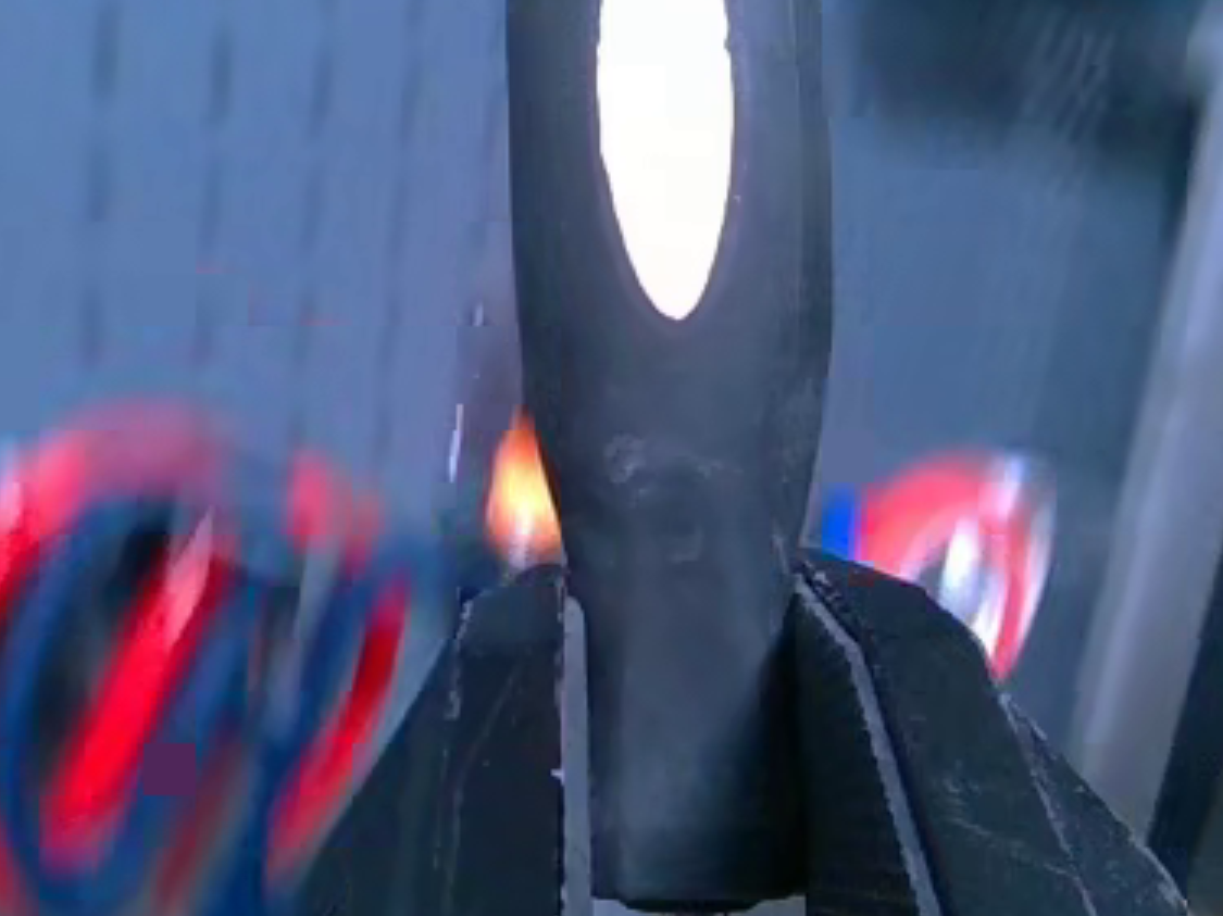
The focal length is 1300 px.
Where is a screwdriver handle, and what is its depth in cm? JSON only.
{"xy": [666, 8], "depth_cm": 9.3}
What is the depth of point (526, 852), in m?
0.07
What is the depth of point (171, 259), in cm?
26.2
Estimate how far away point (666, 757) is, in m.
0.09
